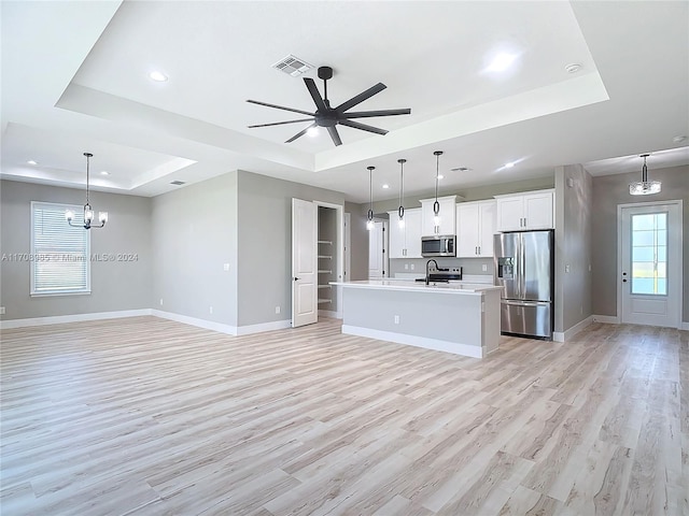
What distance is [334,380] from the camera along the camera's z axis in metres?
3.73

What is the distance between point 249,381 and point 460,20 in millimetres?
3644

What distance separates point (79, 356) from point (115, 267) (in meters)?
3.82

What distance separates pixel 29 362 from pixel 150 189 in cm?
422

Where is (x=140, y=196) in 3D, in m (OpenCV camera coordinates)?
(-4.71, -1.43, 8.29)

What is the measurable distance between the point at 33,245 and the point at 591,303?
36.8 feet

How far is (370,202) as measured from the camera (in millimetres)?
8359

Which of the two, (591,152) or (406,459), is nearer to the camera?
(406,459)

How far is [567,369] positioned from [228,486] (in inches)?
152

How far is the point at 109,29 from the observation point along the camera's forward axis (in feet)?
8.71

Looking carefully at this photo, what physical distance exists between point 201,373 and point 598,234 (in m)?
7.75

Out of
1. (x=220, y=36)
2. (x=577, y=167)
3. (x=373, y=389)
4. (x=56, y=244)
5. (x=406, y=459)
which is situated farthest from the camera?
(x=56, y=244)

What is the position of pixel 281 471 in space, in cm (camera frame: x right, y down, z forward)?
(-37, 126, 212)

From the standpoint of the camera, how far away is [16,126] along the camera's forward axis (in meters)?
4.40

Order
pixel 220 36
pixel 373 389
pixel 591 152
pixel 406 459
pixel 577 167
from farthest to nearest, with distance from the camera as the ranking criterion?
pixel 577 167, pixel 591 152, pixel 373 389, pixel 220 36, pixel 406 459

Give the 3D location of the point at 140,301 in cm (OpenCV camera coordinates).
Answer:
(-472, 101, 830)

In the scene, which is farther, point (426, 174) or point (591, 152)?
point (426, 174)

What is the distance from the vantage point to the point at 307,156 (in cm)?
589

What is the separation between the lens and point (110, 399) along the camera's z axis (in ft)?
10.6

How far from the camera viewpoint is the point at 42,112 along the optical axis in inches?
141

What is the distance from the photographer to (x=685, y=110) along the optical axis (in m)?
3.45

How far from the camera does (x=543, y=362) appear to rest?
4.38 metres

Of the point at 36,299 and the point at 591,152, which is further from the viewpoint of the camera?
the point at 36,299
